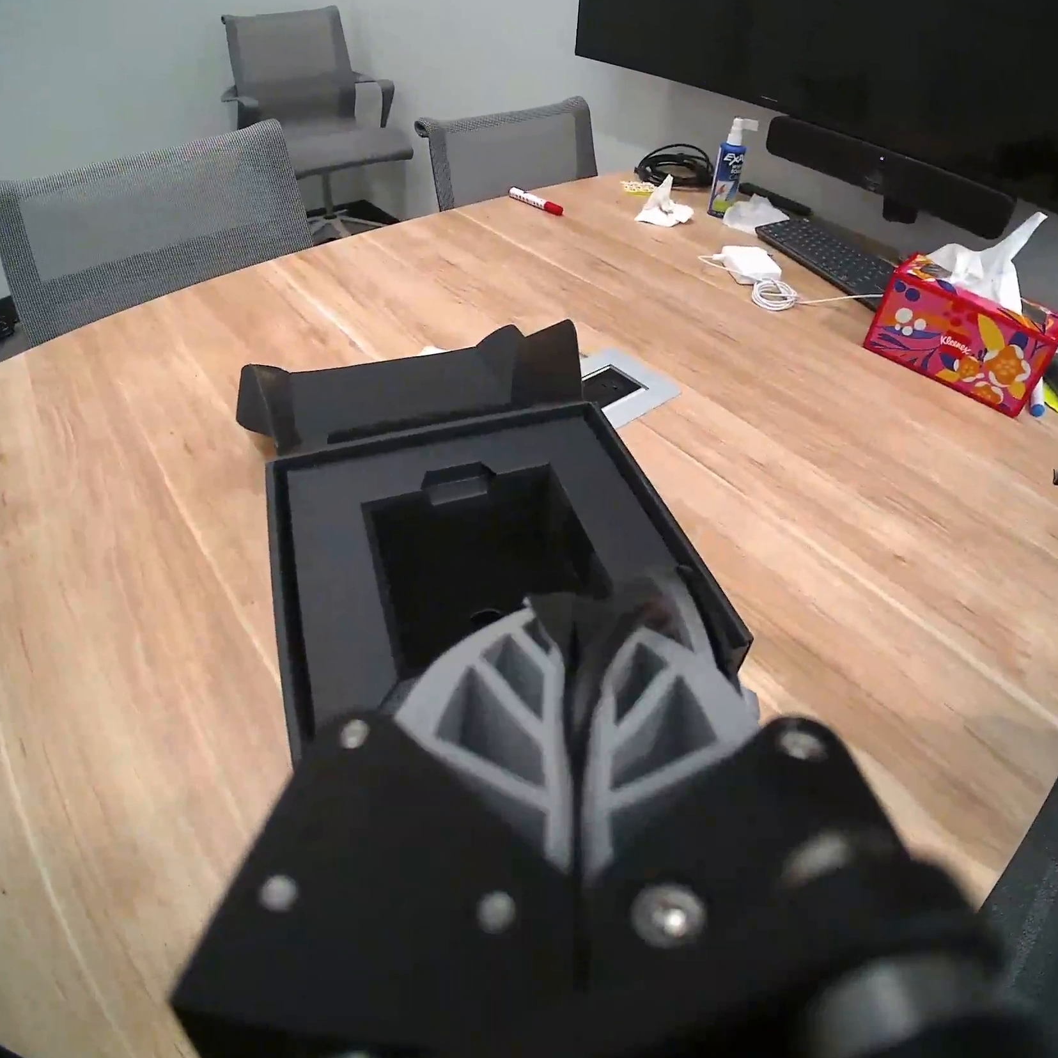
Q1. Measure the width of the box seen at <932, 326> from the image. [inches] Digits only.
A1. 4.8

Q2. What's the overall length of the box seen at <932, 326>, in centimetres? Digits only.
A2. 22.4

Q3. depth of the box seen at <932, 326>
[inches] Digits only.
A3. 31.2

